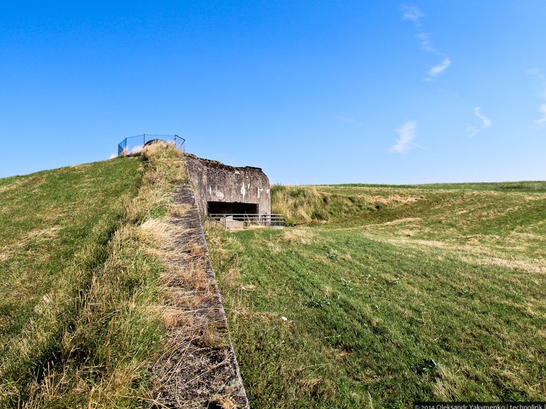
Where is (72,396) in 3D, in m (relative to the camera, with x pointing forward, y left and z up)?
(2.45, 1.48, -1.41)

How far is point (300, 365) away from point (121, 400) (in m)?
3.27

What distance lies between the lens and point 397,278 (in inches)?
364

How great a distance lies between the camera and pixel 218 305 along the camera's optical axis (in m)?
3.92

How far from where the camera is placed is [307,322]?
6711mm

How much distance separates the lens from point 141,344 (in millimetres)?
3014

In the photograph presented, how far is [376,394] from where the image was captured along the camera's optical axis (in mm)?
4717

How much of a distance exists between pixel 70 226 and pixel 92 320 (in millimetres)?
5639

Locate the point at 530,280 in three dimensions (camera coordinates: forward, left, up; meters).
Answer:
(8.97, -7.23, -2.13)

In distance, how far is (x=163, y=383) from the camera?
9.09 feet

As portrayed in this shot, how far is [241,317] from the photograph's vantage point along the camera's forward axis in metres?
6.30

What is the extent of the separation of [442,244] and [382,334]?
11381mm

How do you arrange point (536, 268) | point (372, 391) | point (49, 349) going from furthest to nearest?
point (536, 268), point (372, 391), point (49, 349)

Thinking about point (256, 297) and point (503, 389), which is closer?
point (503, 389)

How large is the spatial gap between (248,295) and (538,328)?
5.93m

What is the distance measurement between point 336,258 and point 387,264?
1.66 m

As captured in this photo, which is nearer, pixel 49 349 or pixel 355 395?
pixel 49 349

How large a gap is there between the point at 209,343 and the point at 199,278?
53.1 inches

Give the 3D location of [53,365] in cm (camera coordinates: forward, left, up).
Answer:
(275, 181, -134)

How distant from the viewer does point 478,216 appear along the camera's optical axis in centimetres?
2307

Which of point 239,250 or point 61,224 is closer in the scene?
point 61,224

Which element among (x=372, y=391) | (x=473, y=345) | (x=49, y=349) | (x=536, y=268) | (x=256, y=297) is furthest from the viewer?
(x=536, y=268)

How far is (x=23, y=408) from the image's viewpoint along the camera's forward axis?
2435mm
